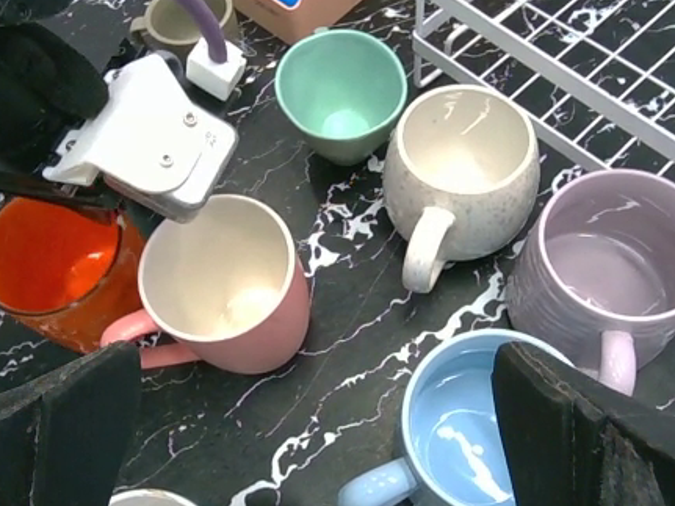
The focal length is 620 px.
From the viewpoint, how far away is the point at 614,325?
300 millimetres

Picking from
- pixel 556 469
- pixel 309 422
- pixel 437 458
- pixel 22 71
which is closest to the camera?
pixel 556 469

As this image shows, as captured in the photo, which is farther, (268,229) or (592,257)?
(592,257)

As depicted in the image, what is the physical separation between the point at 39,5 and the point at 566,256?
0.32 metres

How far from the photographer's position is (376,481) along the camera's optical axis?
0.924 ft

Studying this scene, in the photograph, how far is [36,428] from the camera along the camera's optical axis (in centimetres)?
9.7

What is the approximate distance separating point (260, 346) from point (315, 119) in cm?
20.0

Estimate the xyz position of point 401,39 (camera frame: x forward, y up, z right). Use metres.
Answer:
(0.507, 0.173, 0.052)

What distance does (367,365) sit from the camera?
1.270 feet

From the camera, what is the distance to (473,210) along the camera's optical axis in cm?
34.4

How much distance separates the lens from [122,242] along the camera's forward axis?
0.35m

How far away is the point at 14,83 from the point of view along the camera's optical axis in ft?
0.85

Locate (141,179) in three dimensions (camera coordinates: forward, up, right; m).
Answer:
(0.239, 0.028, -0.075)

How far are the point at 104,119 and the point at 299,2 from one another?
27.2cm

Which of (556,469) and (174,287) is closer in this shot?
(556,469)

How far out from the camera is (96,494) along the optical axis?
120mm

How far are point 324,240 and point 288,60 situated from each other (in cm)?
12.6

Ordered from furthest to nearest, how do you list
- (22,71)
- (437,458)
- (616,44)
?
(616,44) > (437,458) > (22,71)

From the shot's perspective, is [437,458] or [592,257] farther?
[592,257]

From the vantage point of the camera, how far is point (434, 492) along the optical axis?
0.27 metres

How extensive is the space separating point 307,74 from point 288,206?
0.09m

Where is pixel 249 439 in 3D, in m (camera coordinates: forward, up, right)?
(0.374, -0.115, -0.054)

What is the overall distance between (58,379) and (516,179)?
0.28m
